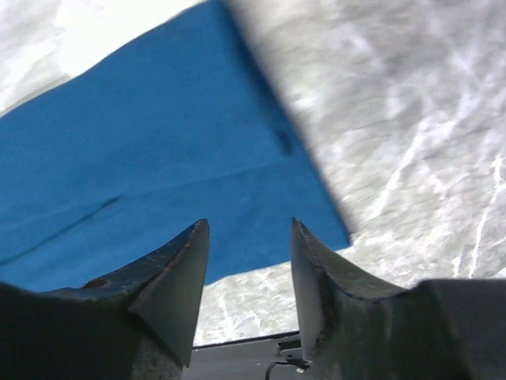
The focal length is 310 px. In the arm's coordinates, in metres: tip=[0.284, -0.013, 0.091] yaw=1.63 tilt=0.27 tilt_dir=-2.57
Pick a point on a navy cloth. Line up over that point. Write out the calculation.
Navy cloth: pixel (172, 134)
Spot straight below the gripper: (268, 146)
Error right in the picture: about -0.067 m
Error up in the picture: about 0.006 m
Picture right, in the arm's axes = (cos(yaw), sin(yaw)) = (cos(1.63), sin(1.63)) = (-0.059, 0.998)
Picture up, in the arm's axes = (-sin(yaw), cos(yaw)) = (-0.998, -0.059)
Move = error right * picture right + error up * picture up = -0.067 * (-0.059, 0.998) + 0.006 * (-0.998, -0.059) = (-0.002, -0.067) m
New position = tip + move = (0.284, -0.013) + (-0.002, -0.067) = (0.282, -0.080) m
Length of the move = sqrt((-0.002)^2 + (-0.067)^2) = 0.067 m
Lined up to begin with (within 0.02 m)? 0.067 >= 0.02, so no
